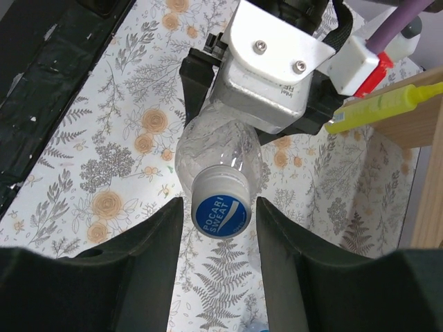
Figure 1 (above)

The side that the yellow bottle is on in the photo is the right.
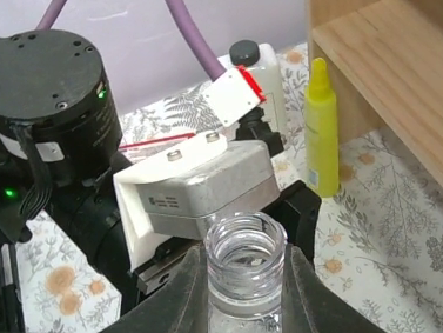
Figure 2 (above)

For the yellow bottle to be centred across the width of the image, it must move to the left.
